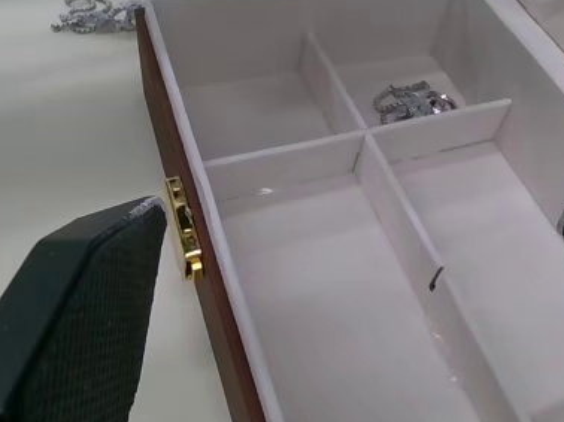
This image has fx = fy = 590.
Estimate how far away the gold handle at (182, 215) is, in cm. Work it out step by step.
Physical size ≈ 3.6 cm
Edges: (175, 178), (194, 279)
Size in pixels = √((194 − 175)² + (279 − 178)²) = 103 px
Distance = focal length × physical size ÷ size in pixels = 590 × 3.6 ÷ 103 = 20.6 cm
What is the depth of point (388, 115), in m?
0.297
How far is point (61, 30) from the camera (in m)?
0.314
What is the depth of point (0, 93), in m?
0.280
